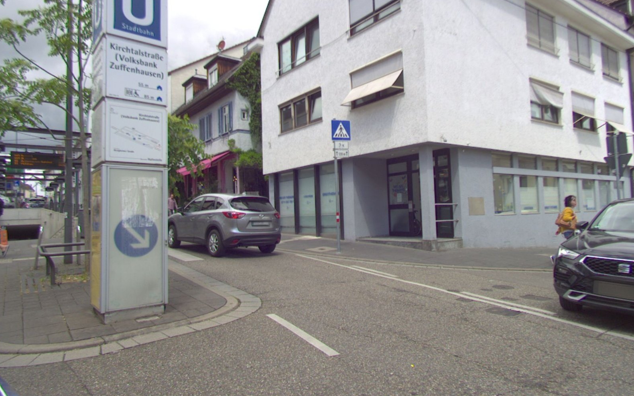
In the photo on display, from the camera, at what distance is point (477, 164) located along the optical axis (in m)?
12.4

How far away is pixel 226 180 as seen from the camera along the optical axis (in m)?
22.3

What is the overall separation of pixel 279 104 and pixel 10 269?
1142cm

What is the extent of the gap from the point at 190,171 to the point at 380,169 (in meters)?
9.01

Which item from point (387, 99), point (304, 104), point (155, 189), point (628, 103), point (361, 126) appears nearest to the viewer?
point (155, 189)

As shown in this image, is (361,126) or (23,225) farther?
(23,225)

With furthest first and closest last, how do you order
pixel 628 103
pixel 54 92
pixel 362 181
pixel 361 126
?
pixel 628 103 → pixel 362 181 → pixel 361 126 → pixel 54 92

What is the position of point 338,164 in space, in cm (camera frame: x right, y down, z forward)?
(75, -115, 1390)

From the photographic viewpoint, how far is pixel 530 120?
544 inches

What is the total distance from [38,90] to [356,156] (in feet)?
29.6

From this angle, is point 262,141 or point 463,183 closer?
point 463,183

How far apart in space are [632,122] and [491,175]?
12.2m

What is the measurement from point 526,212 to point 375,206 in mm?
5218

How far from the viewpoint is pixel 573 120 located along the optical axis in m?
15.8

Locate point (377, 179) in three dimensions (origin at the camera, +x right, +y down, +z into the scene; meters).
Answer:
(2.17, -0.64, 14.20)

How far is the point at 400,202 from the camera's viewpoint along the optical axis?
13908mm

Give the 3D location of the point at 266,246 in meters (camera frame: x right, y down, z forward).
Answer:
(-1.39, 1.30, 11.03)

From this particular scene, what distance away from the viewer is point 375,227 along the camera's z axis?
14.0 m

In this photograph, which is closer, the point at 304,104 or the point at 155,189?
the point at 155,189

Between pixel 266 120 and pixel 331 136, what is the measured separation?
6.92m

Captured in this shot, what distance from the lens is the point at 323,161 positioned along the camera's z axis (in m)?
14.8

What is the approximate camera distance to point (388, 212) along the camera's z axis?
14365mm

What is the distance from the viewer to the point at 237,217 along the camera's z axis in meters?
9.57
